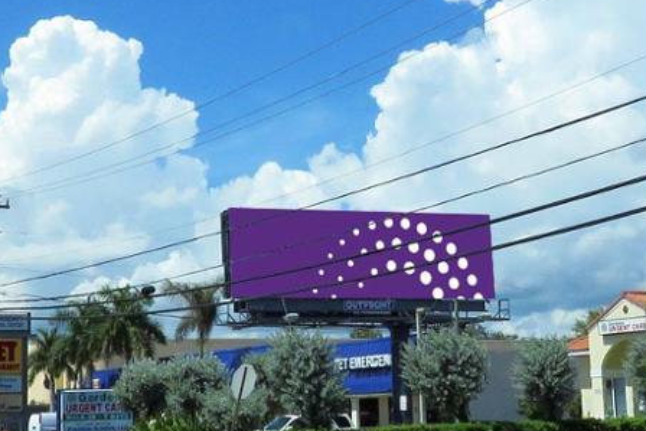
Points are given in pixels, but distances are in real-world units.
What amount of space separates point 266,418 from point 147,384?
6295mm

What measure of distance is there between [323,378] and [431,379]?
5.48 m

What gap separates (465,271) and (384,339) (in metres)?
5.27

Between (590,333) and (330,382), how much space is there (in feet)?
96.5

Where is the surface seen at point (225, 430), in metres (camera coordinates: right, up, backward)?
(-2.89, -6.39, -38.01)

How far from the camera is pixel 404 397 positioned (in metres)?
56.3

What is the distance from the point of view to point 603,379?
67701 mm

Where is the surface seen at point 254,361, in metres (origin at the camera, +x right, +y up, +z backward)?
(-2.39, -5.09, -44.88)

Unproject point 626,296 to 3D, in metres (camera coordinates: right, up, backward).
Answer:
(14.66, -3.96, -64.45)

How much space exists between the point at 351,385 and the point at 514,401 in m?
11.7

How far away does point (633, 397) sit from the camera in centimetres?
6463

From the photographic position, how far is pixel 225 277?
197ft

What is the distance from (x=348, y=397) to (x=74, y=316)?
35.8m

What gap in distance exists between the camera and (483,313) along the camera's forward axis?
217ft

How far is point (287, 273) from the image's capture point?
51.4 m

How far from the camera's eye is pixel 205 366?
4394 centimetres

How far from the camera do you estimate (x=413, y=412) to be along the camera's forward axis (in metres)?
65.0

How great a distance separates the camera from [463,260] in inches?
2556
